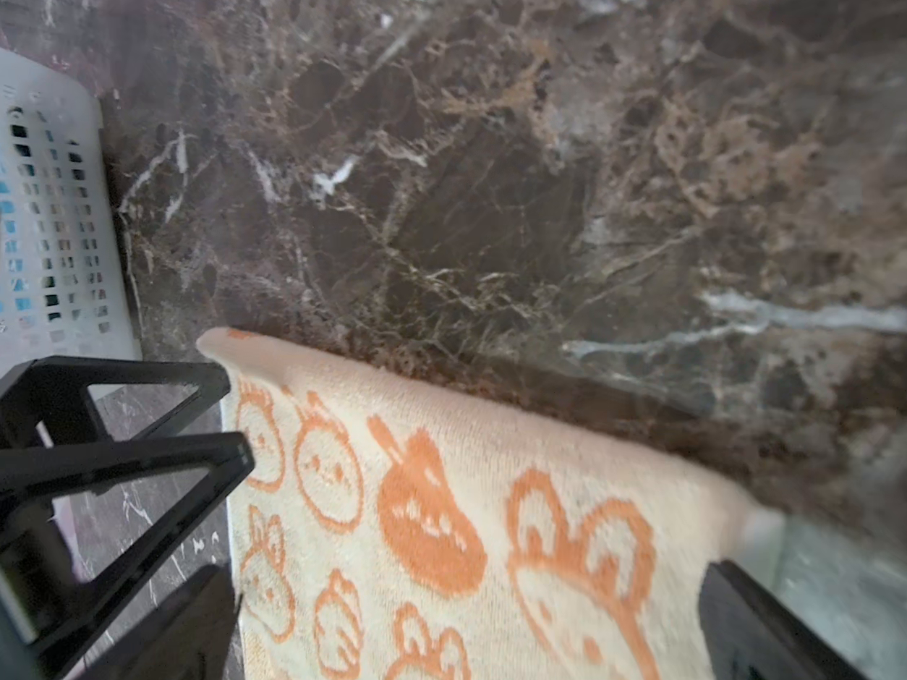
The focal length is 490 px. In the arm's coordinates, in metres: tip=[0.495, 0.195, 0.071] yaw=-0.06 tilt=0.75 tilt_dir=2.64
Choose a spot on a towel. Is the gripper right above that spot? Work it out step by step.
Towel: pixel (475, 554)
Going straight down, the gripper lands at: (572, 489)
Gap right in the picture ≈ -0.035 m
Gap up in the picture ≈ -0.034 m
Picture right, in the arm's axes = (cos(yaw), sin(yaw)) = (cos(-0.06), sin(-0.06)) = (0.998, -0.060)
Picture up, in the arm's axes = (-sin(yaw), cos(yaw)) = (0.060, 0.998)
Move = gap right × picture right + gap up × picture up = -0.035 × (0.998, -0.060) + (-0.034) × (0.060, 0.998) = (-0.037, -0.032) m
Goal = tip + move = (0.495, 0.195) + (-0.037, -0.032) = (0.458, 0.163) m
Length of the move = √((-0.037)² + (-0.032)²) = 0.049 m
Lined up (within 0.02 m)? 0.049 ≥ 0.02, so no
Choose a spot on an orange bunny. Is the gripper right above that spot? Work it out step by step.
Orange bunny: pixel (581, 578)
Going straight down, the gripper lands at: (572, 489)
Gap right in the picture ≈ 0.002 m
Gap up in the picture ≈ -0.024 m
Picture right, in the arm's axes = (cos(yaw), sin(yaw)) = (cos(-0.06), sin(-0.06)) = (0.998, -0.060)
Picture up, in the arm's axes = (-sin(yaw), cos(yaw)) = (0.060, 0.998)
Move = gap right × picture right + gap up × picture up = 0.002 × (0.998, -0.060) + (-0.024) × (0.060, 0.998) = (0.001, -0.024) m
Goal = tip + move = (0.495, 0.195) + (0.001, -0.024) = (0.496, 0.171) m
Length of the move = √(0.001² + (-0.024)²) = 0.024 m
Lined up (within 0.02 m)? 0.024 ≥ 0.02, so no
